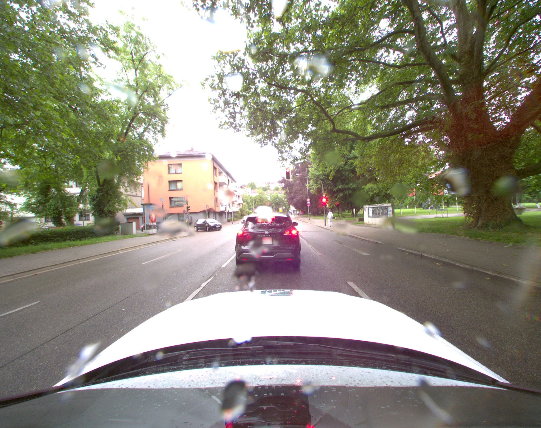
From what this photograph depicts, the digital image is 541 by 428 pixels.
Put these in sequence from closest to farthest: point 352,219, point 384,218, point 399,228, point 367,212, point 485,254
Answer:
point 485,254 < point 399,228 < point 384,218 < point 367,212 < point 352,219

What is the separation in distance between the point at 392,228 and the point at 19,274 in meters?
17.9

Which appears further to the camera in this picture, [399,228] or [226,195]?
[226,195]

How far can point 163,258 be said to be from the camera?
26.2ft

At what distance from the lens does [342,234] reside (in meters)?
14.9

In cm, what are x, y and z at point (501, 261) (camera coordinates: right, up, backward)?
(587, -123, -523)

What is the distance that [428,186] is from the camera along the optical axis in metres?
17.2

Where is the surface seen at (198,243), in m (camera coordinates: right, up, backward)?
(-4.45, -1.79, -11.91)

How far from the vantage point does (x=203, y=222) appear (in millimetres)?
22877

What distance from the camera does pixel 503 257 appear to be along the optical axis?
18.4ft

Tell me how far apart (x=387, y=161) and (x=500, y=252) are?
371 inches

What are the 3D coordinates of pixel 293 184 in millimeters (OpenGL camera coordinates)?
(6097, 8831, -63626)

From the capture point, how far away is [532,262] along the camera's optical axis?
4.93 metres

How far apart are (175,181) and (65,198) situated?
16.3m

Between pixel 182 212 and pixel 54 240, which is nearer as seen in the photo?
pixel 54 240

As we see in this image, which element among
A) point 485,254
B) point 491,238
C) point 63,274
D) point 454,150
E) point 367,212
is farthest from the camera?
point 367,212

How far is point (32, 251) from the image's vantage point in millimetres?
9649

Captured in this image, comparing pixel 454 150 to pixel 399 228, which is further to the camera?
pixel 399 228

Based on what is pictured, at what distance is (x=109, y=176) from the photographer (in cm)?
1765

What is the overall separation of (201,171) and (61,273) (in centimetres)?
2936

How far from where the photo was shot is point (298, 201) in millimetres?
54292

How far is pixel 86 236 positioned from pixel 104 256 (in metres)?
9.00

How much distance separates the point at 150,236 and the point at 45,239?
6.08 m
